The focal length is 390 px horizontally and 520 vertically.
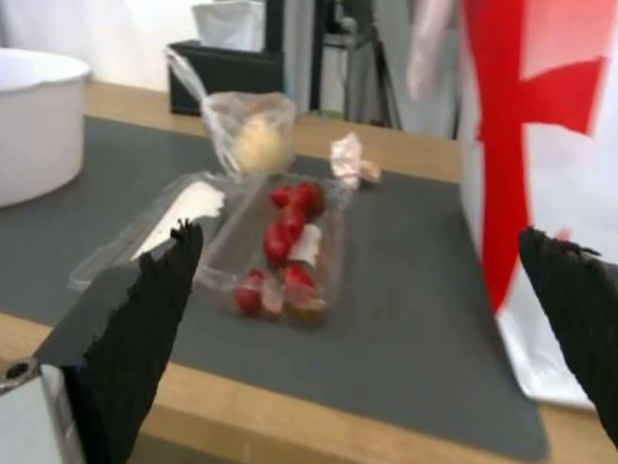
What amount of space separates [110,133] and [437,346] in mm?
551

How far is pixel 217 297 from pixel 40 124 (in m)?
0.26

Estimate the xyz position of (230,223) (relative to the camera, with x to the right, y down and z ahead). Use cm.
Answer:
(-8.0, -0.7, 40.7)

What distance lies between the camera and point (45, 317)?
28.7 centimetres

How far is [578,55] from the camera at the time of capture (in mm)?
211

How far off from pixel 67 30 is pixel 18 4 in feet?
0.40

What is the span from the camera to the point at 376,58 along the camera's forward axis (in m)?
2.69

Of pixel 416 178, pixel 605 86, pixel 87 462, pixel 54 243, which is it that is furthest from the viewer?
pixel 416 178

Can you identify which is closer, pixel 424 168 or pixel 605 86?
pixel 605 86

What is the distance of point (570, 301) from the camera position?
0.10 metres

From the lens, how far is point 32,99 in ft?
1.31

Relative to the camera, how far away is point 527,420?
0.24 meters

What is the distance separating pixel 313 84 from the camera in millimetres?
1566

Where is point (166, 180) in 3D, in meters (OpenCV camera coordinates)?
(-0.174, -0.048, 0.489)

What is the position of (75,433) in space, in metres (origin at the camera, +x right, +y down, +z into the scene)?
(-0.043, 0.028, 0.073)

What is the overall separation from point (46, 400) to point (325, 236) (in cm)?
35.3

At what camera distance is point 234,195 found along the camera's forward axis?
46.0 centimetres

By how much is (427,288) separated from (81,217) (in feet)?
1.11

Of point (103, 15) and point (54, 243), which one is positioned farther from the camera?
point (103, 15)

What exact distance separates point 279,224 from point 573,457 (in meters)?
0.26

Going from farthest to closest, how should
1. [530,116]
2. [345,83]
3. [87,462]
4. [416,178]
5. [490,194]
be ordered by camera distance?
1. [345,83]
2. [416,178]
3. [490,194]
4. [530,116]
5. [87,462]

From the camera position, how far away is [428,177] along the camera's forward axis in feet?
1.94

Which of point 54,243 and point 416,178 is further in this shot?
point 416,178
